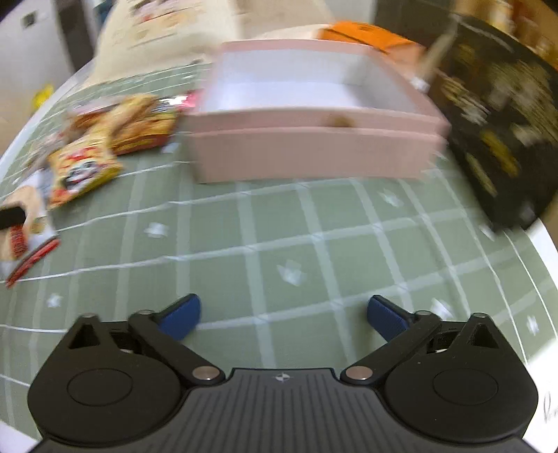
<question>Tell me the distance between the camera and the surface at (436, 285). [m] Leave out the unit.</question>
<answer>0.166</answer>
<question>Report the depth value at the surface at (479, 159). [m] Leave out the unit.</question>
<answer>0.187</answer>
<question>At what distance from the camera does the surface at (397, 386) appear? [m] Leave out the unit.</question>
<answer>0.048</answer>
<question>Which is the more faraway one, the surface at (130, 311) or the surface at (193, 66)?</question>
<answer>surface at (193, 66)</answer>
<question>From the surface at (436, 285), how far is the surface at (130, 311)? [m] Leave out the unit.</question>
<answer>0.221</answer>
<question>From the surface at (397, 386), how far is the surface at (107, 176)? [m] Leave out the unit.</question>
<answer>0.269</answer>
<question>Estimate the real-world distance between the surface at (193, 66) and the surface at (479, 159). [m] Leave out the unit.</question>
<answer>0.452</answer>
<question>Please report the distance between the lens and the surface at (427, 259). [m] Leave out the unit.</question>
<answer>0.178</answer>
